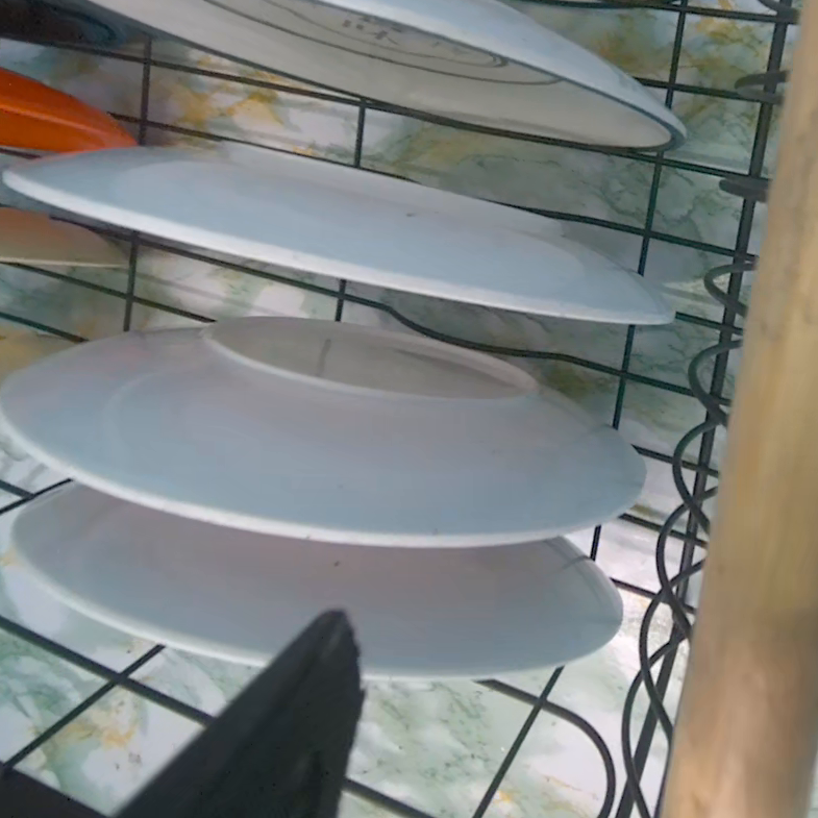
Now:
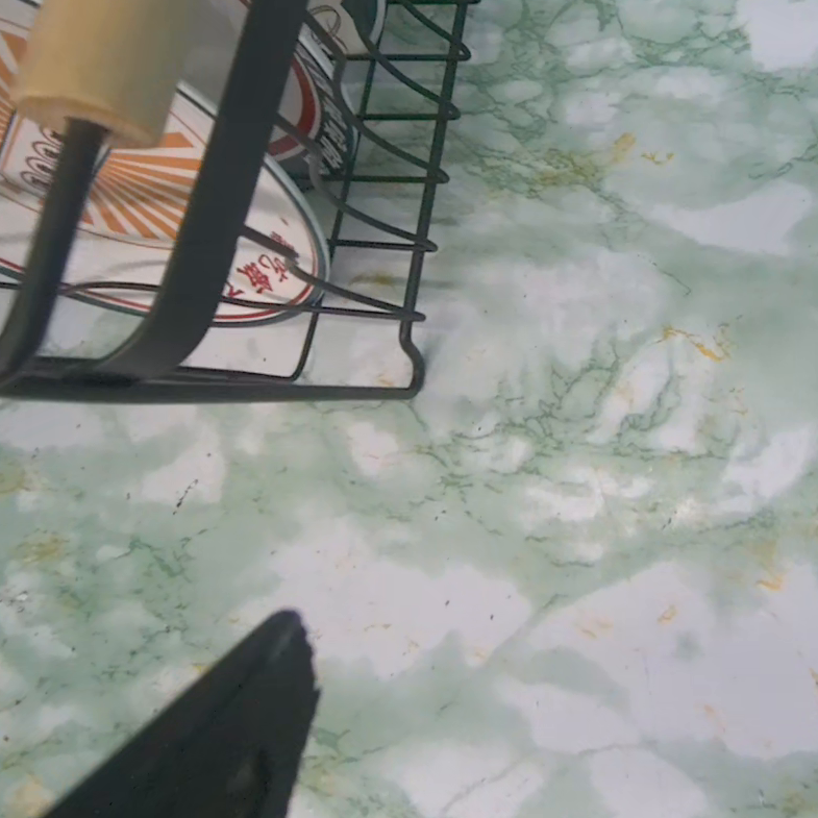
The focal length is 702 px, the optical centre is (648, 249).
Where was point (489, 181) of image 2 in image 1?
hidden
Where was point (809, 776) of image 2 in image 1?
out of view
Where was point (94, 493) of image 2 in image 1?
hidden
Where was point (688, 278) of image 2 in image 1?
out of view
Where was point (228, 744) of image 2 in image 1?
on the gripper
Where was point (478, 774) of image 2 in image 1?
out of view
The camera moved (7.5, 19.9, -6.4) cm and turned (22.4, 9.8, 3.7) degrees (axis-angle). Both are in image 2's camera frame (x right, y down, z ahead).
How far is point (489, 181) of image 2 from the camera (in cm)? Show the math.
Match in image 1: hidden, so can't triangulate
Estimated depth ≈ 30.6 cm
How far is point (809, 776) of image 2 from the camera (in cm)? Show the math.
Match in image 1: out of view, so can't triangulate
Estimated depth ≈ 23.1 cm
